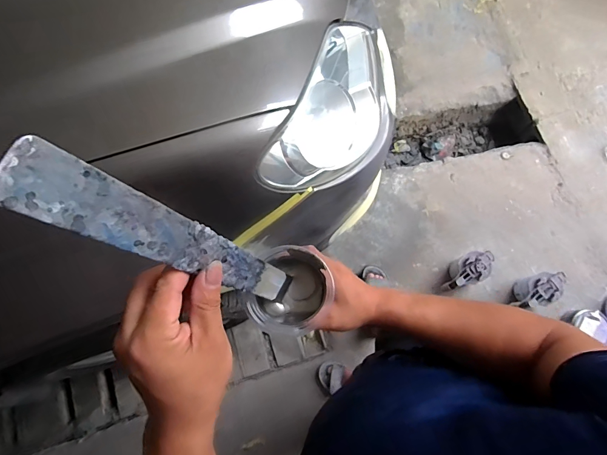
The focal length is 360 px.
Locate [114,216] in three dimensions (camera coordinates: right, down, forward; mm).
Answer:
(-98, -6, 201)

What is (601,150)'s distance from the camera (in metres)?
1.346

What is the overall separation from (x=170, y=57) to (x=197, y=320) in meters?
0.855

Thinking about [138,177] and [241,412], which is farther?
[241,412]

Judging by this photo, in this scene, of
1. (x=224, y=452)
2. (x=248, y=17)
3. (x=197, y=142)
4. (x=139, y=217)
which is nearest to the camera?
(x=139, y=217)

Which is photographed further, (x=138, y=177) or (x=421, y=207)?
(x=421, y=207)

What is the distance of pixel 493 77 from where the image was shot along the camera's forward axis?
1465mm

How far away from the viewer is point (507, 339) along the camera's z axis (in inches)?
14.03

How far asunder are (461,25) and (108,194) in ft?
5.906

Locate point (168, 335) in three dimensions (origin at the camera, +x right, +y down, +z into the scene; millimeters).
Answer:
(-85, 70, 242)

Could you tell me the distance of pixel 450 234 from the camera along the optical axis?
136.0cm

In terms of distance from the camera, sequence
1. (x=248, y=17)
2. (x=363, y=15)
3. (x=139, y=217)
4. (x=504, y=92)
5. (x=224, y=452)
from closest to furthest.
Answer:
(x=139, y=217) < (x=363, y=15) < (x=248, y=17) < (x=224, y=452) < (x=504, y=92)

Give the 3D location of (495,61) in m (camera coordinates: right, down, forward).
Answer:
(0.835, -0.720, 1.469)

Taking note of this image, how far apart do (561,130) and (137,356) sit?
1733 millimetres

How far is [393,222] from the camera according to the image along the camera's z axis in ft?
4.505

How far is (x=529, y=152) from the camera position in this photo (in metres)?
1.395

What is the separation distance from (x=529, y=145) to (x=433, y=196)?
1.573 ft

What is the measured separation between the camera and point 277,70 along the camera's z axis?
2.929 ft

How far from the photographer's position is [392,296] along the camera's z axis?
0.416m

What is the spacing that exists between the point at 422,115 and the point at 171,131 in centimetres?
102.7

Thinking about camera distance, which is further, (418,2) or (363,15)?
(418,2)

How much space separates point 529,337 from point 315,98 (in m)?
0.602

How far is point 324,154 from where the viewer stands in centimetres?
74.5
